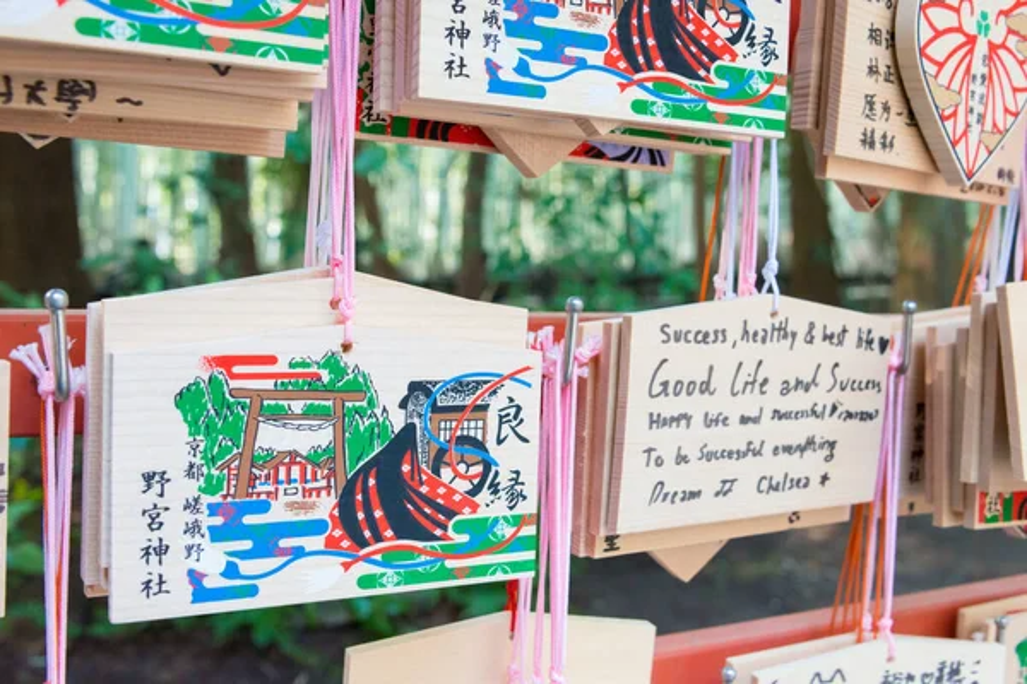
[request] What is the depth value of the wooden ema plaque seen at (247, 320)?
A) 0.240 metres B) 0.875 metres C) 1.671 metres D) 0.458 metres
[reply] D) 0.458 metres
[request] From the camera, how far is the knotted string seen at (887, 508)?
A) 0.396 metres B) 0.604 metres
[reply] B) 0.604 metres
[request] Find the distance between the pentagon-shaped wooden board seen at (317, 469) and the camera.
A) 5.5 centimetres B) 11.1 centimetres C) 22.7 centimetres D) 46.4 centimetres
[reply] D) 46.4 centimetres
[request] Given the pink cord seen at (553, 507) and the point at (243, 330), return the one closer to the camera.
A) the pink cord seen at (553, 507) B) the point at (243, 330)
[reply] B) the point at (243, 330)
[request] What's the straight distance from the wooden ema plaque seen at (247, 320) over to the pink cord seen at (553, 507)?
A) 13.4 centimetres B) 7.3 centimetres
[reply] A) 13.4 centimetres
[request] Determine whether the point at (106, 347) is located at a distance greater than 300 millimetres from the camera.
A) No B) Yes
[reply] B) Yes
